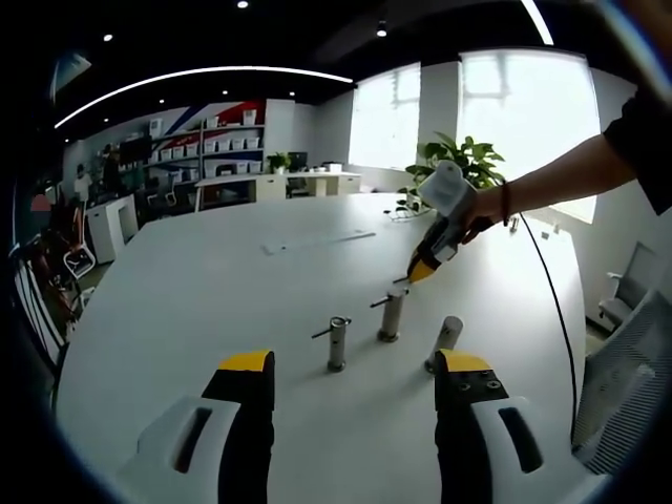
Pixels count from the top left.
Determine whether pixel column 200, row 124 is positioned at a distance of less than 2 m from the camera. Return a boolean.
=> false
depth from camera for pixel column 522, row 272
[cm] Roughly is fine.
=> 43 cm
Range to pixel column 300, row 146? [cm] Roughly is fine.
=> 532 cm
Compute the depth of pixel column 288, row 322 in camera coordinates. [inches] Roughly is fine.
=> 10 in
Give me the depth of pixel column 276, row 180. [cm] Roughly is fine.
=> 278 cm
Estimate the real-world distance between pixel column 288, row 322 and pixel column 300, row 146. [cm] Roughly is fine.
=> 599 cm
